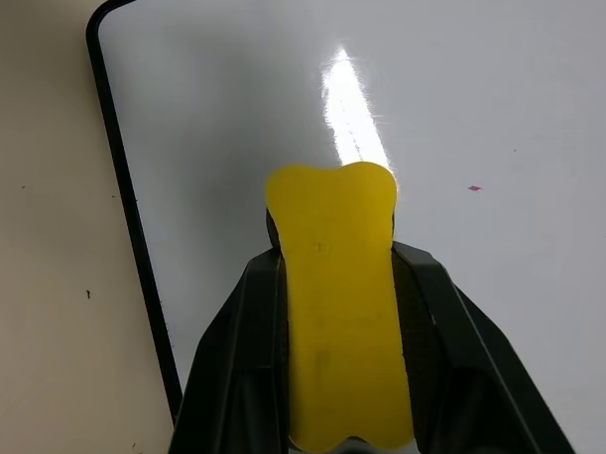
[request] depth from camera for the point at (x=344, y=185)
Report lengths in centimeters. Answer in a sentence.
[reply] From the viewpoint of this photo, the point at (x=344, y=185) is 9.4 cm away.
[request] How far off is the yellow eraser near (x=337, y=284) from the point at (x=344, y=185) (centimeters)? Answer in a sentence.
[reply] The direct distance between the point at (x=344, y=185) and the yellow eraser near (x=337, y=284) works out to 2.5 cm.
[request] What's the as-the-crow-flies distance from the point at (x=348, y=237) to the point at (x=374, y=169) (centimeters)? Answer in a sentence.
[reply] The segment joining the point at (x=348, y=237) and the point at (x=374, y=169) has a length of 2.1 cm.
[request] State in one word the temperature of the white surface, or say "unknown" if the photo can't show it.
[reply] Unknown
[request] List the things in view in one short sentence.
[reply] A black gripper holding a yellow object, a glossy white board with a black edge, and a beige surface beside it are in view.
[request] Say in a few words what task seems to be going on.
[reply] Possibly wiping a whiteboard
